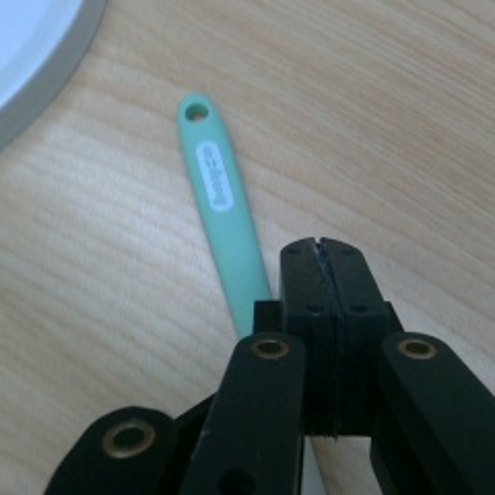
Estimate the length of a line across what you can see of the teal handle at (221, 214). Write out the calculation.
Real size ≈ 1.4 cm
Edge pixels: (203, 219), (248, 207)
Size in the image = √((248 - 203)² + (219 - 207)²) = 47 px
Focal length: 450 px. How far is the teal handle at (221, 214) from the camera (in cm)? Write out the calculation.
Depth = focal length × real size / size in the image = 450 × 1.4 / 47 = 13.4 cm
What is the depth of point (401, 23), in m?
0.16
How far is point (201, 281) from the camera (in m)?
0.13
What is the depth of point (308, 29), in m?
0.16
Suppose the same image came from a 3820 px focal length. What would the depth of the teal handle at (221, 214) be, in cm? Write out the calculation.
Depth = focal length × real size / size in the image = 3820 × 1.4 / 47 = 113.8 cm
